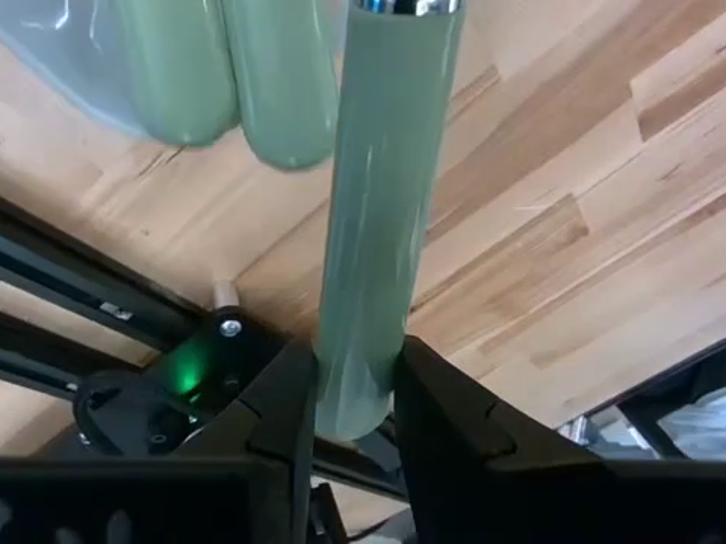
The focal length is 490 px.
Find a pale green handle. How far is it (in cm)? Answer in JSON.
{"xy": [403, 46], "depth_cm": 6.1}
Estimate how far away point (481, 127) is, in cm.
21.7
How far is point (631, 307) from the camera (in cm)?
36.5
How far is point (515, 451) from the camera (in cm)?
6.1
